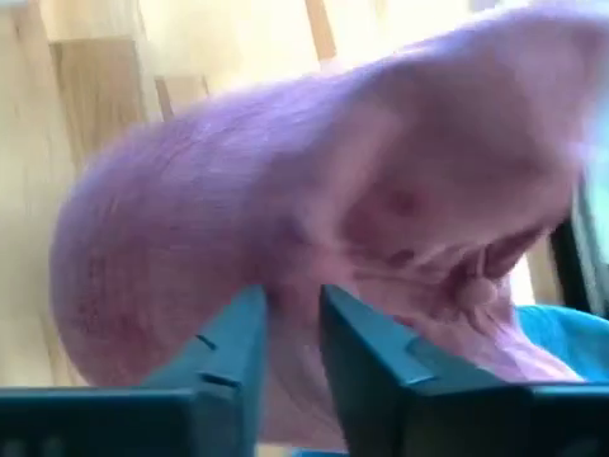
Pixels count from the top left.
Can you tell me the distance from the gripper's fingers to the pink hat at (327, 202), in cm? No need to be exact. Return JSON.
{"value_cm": 3}
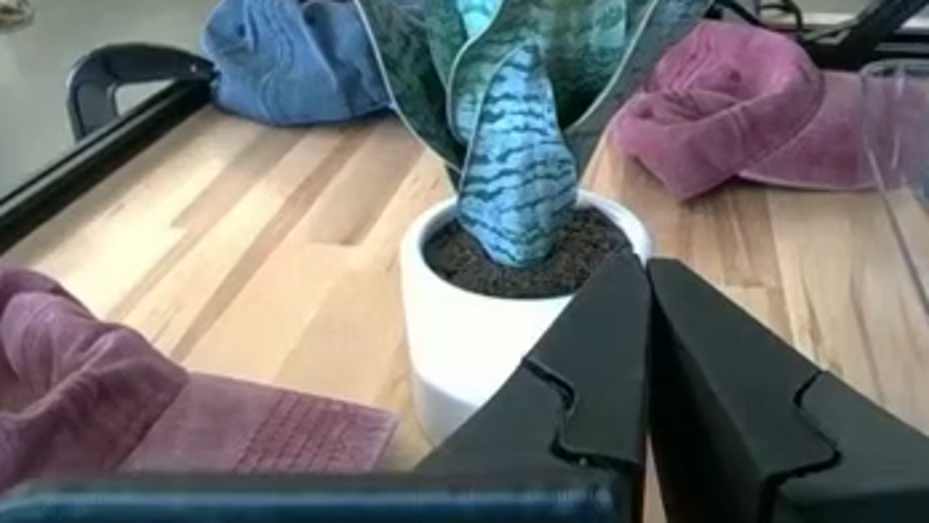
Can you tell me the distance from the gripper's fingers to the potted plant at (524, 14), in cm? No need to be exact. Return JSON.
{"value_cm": 15}
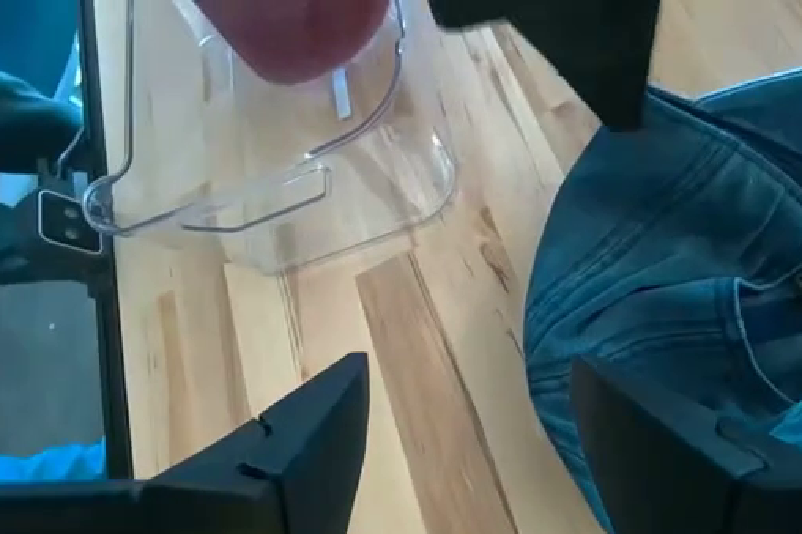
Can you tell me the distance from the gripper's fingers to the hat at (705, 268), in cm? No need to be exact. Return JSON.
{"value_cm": 15}
